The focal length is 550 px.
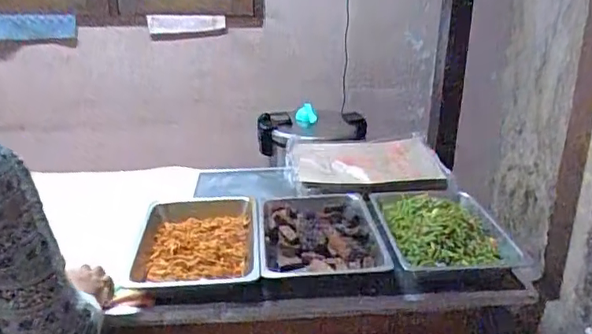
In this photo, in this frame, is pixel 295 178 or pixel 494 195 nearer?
pixel 295 178

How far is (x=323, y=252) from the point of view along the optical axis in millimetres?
1168

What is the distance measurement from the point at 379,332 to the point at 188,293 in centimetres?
37.4

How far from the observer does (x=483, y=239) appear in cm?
118.0

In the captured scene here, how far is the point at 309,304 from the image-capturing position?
3.462 feet

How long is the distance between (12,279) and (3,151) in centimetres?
16.2

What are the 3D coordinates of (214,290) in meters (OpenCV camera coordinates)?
(-0.155, 0.235, 1.042)

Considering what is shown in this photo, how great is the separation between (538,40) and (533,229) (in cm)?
75.7

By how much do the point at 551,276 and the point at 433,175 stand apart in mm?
896

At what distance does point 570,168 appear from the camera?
2015 mm

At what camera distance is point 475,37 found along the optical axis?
2287 millimetres

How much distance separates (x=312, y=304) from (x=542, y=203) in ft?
4.795

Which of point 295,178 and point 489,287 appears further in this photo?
point 295,178

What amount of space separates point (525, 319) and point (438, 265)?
51.53 inches

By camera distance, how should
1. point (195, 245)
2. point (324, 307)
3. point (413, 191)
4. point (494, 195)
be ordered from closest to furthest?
point (324, 307), point (195, 245), point (413, 191), point (494, 195)

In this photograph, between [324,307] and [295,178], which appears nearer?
[324,307]

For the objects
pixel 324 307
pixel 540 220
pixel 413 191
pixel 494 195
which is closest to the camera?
pixel 324 307

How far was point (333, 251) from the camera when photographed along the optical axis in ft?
3.803

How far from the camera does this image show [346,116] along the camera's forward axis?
2.424 metres

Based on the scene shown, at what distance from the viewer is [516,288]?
1061 millimetres

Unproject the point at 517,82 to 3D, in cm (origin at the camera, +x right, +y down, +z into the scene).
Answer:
(92.7, -35.4, 228.3)

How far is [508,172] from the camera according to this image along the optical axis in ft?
8.246

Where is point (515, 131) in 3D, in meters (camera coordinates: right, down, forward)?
(0.982, -0.157, 2.444)
